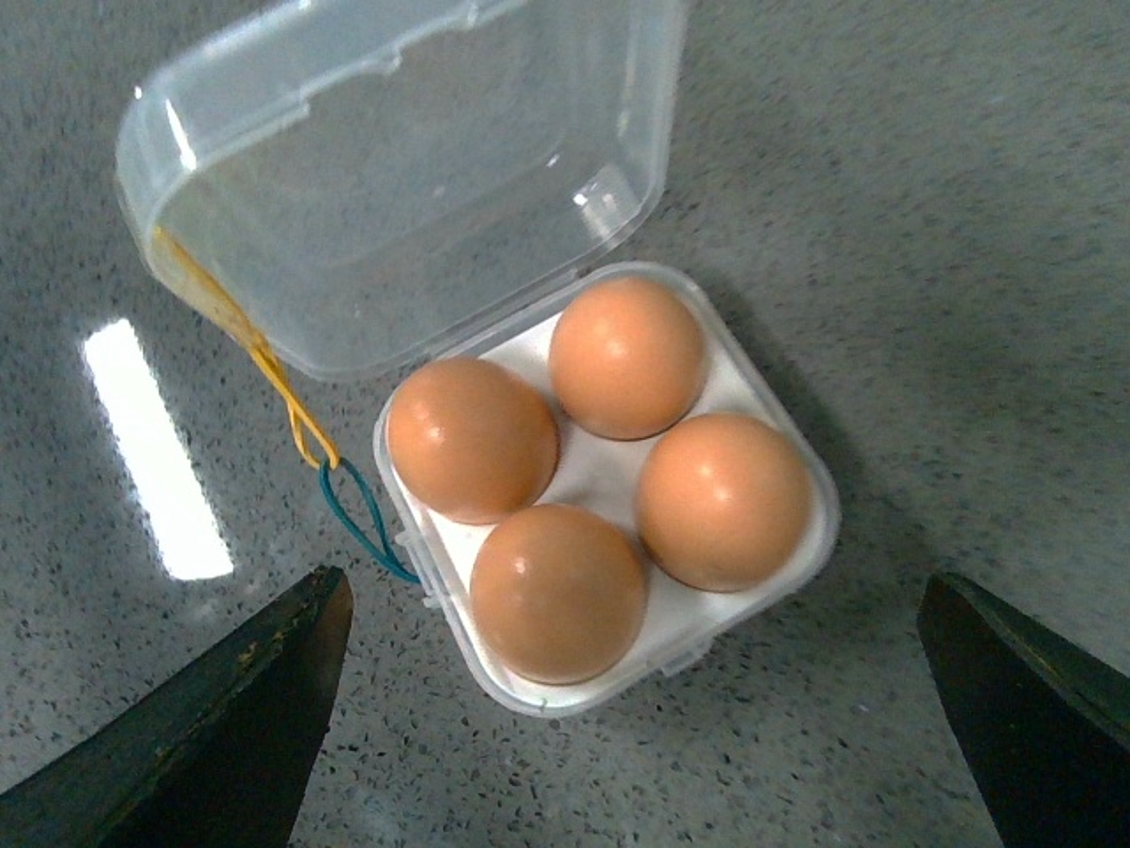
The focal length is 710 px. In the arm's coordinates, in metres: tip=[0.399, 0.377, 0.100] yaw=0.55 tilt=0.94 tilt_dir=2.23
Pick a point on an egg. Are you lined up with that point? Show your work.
Egg: pixel (558, 582)
Going straight down, the gripper lands at: (638, 642)
Gap right in the picture ≈ -0.016 m
Gap up in the picture ≈ 0.010 m
Picture right, in the arm's axes = (cos(yaw), sin(yaw)) = (cos(0.55), sin(0.55)) = (0.853, 0.523)
Picture up, in the arm's axes = (-sin(yaw), cos(yaw)) = (-0.523, 0.853)
Move = gap right · picture right + gap up · picture up = -0.016 · (0.853, 0.523) + 0.010 · (-0.523, 0.853) = (-0.019, 0.000) m
New position = tip + move = (0.399, 0.377) + (-0.019, 0.000) = (0.380, 0.377) m
Length of the move = √((-0.019)² + 0.000²) = 0.019 m
Lined up (within 0.02 m)? 0.019 < 0.02, so yes
